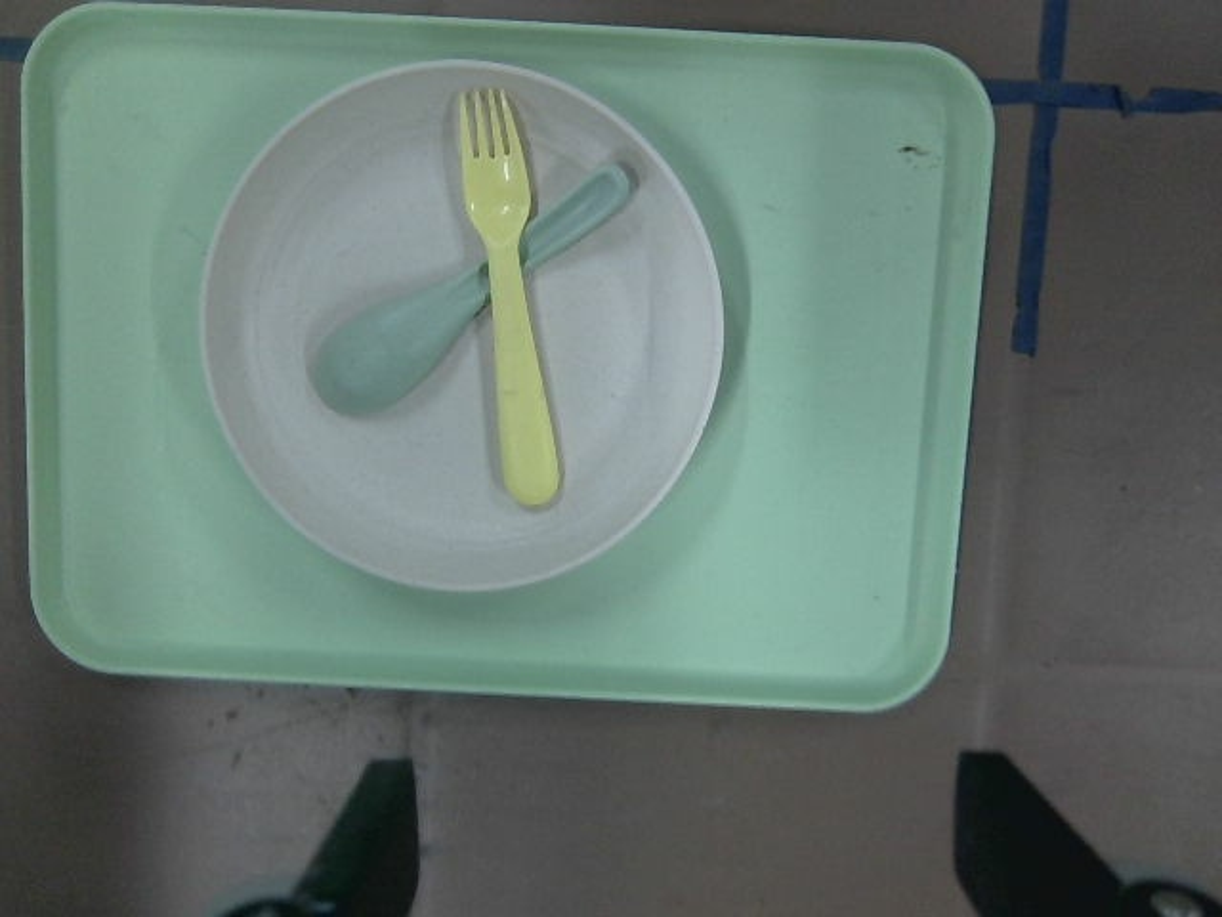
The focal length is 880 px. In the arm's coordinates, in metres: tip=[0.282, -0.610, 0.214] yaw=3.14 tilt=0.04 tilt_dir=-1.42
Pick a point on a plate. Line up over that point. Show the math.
Plate: pixel (346, 218)
Where the gripper would land: (649, 573)
Error right in the image ≈ -0.119 m
Error up in the image ≈ 0.146 m
Image right, in the arm's axes = (cos(yaw), sin(yaw)) = (cos(3.14), sin(3.14)) = (-1.000, 0.002)
Image up, in the arm's axes = (-sin(yaw), cos(yaw)) = (-0.002, -1.000)
Move = error right × image right + error up × image up = -0.119 × (-1.000, 0.002) + 0.146 × (-0.002, -1.000) = (0.119, -0.146) m
Target = tip + move = (0.282, -0.610) + (0.119, -0.146) = (0.401, -0.756) m
Length of the move = √(0.119² + (-0.146)²) = 0.188 m
Lined up before moving (within 0.02 m)? 0.188 ≥ 0.02, so no
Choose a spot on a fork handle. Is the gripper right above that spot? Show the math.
Fork handle: pixel (524, 419)
Where the gripper would land: (649, 573)
Error right in the image ≈ -0.050 m
Error up in the image ≈ 0.065 m
Image right, in the arm's axes = (cos(yaw), sin(yaw)) = (cos(3.14), sin(3.14)) = (-1.000, 0.002)
Image up, in the arm's axes = (-sin(yaw), cos(yaw)) = (-0.002, -1.000)
Move = error right × image right + error up × image up = -0.050 × (-1.000, 0.002) + 0.065 × (-0.002, -1.000) = (0.050, -0.065) m
Target = tip + move = (0.282, -0.610) + (0.050, -0.065) = (0.332, -0.675) m
Length of the move = √(0.050² + (-0.065)²) = 0.082 m
Lined up (within 0.02 m)? 0.082 ≥ 0.02, so no
